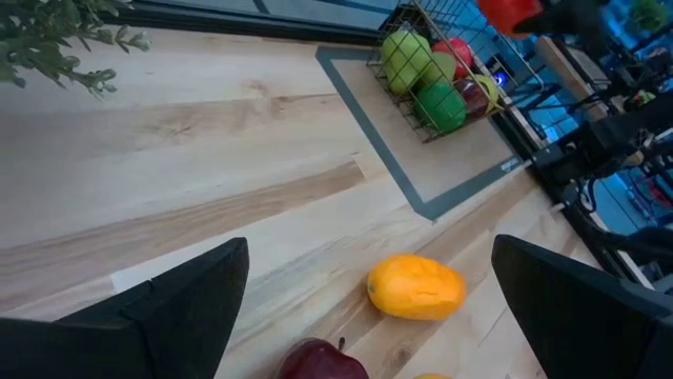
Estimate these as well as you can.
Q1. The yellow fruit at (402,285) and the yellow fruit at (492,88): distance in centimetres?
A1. 47.2 cm.

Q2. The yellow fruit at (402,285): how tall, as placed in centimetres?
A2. 5.1 cm.

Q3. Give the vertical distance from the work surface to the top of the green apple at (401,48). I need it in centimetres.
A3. 8.6 cm.

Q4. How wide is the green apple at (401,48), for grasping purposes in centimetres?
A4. 4.9 cm.

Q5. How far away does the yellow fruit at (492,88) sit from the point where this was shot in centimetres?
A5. 61.6 cm.

